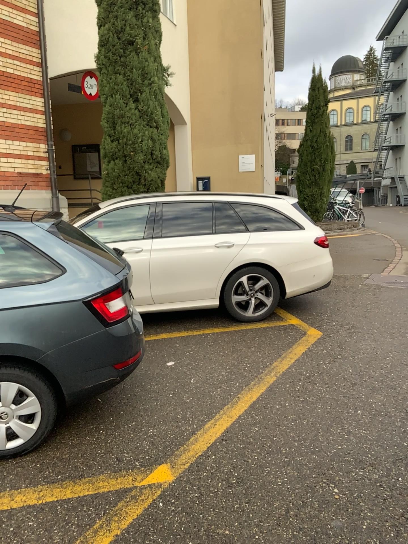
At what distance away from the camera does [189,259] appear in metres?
4.90

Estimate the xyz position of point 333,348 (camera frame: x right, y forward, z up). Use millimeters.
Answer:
(1224, 4262, -774)

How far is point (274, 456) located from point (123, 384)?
4.69 ft

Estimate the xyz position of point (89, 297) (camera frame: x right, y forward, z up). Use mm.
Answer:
(-692, 2760, -191)

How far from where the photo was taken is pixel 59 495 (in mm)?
2332

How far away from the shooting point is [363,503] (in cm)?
225

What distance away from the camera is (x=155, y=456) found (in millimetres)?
2662

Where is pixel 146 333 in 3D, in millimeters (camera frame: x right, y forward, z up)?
(-590, 4742, -706)

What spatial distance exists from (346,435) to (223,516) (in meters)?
1.04

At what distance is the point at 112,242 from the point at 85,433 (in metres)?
2.28

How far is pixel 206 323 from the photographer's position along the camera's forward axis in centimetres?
500

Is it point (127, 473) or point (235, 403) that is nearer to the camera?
point (127, 473)

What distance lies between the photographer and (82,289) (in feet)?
8.99

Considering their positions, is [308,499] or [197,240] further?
[197,240]

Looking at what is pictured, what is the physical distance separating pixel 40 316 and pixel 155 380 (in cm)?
137

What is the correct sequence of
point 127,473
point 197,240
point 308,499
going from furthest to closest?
point 197,240 → point 127,473 → point 308,499

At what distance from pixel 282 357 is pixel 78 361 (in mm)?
2026

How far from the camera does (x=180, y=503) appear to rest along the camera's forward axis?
2273mm

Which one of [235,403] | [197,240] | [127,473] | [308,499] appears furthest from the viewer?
[197,240]

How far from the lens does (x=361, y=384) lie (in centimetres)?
352

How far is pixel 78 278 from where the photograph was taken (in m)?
2.77

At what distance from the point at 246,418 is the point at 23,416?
142 centimetres
